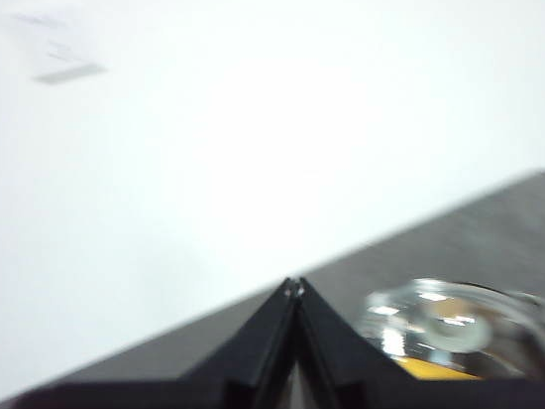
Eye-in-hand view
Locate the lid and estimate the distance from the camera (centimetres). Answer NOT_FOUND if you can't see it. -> (456,332), 46.7 centimeters
